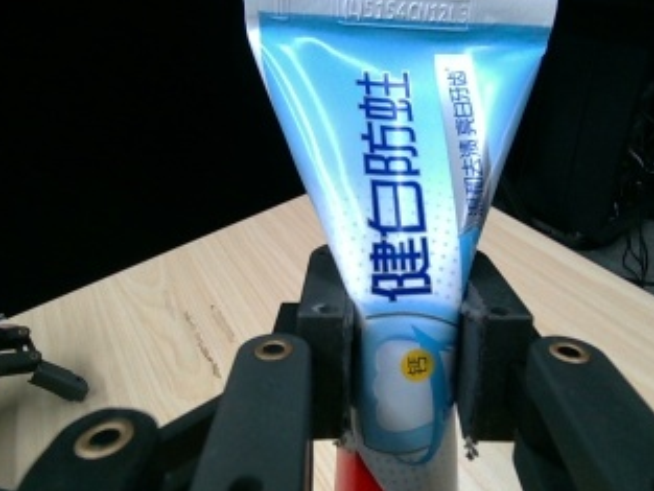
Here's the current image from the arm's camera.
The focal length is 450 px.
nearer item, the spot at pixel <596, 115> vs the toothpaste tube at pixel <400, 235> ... The toothpaste tube at pixel <400, 235>.
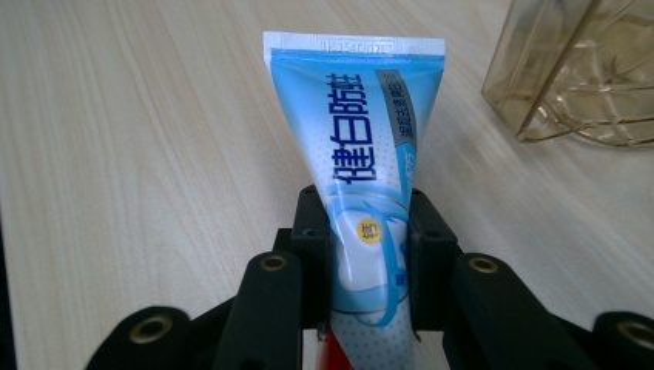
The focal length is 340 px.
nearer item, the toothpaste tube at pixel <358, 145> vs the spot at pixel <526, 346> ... The spot at pixel <526, 346>.
